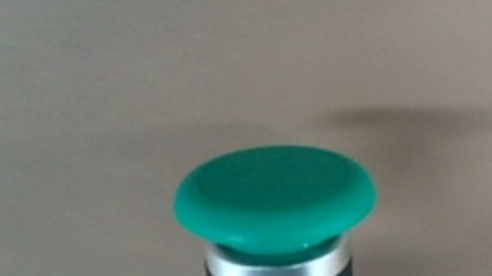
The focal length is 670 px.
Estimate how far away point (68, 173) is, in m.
0.182
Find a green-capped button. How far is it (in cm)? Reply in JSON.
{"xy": [264, 199], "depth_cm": 12.5}
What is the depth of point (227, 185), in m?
0.131
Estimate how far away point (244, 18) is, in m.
0.158
